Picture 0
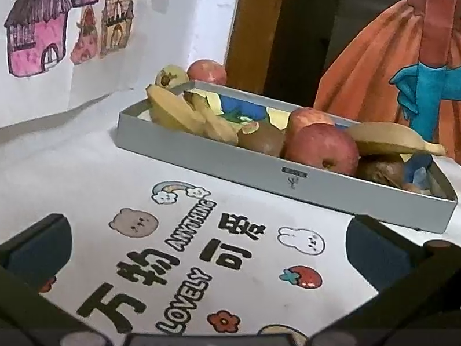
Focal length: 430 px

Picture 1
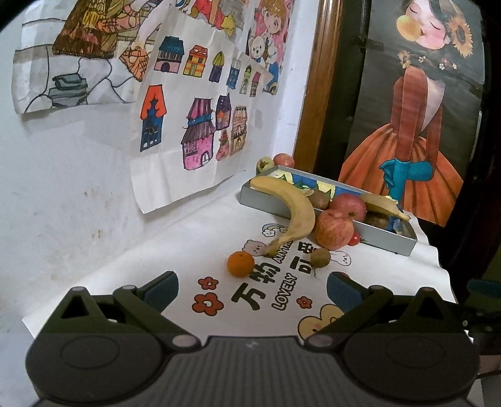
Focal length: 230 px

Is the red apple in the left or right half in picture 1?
Right.
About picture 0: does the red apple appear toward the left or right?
Right.
